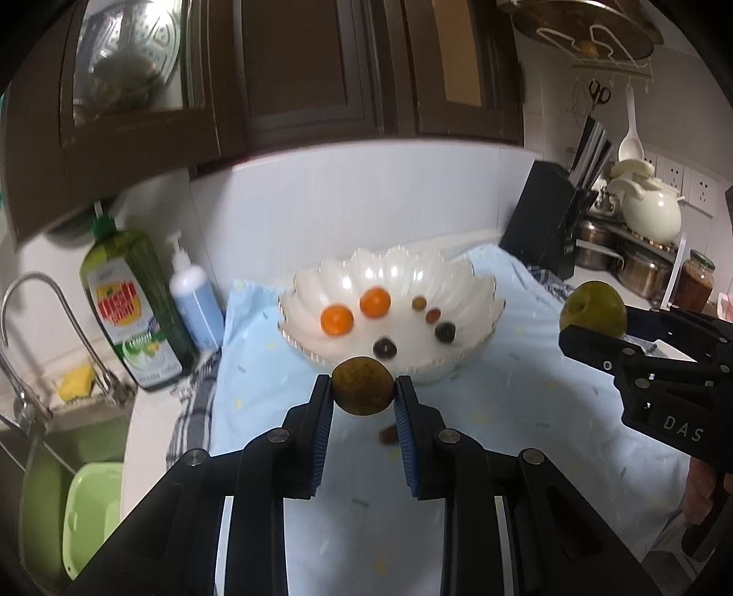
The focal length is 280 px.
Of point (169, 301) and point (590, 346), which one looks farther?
point (169, 301)

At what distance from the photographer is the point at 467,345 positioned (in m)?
0.320

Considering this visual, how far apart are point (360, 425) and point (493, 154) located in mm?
570

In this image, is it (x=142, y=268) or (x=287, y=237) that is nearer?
(x=142, y=268)

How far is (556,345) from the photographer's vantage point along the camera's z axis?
320 mm

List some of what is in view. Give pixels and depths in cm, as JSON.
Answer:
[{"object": "small brown round fruit", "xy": [362, 385], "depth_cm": 11.0}, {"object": "green dish soap bottle", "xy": [133, 303], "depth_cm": 25.6}, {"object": "blue pump bottle", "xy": [195, 303], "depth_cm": 33.1}, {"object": "reddish fruit", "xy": [387, 434], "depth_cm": 24.5}, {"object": "white scalloped bowl", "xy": [477, 294], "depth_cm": 36.5}]

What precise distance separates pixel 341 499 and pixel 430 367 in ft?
0.463

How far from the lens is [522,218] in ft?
1.594

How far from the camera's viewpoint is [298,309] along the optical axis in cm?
37.6

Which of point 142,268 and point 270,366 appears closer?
point 142,268

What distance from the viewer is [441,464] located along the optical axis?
66 mm

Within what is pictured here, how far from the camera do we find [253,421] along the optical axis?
274 mm

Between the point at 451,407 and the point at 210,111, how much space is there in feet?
1.488

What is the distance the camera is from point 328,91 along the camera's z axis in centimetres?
44.0

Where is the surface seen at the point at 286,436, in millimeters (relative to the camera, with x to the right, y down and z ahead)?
(-22, 36, 73)

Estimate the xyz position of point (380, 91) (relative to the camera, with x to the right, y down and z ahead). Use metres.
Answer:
(0.037, -0.449, 0.446)

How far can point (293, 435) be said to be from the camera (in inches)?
2.95

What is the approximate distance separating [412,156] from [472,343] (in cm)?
32.9
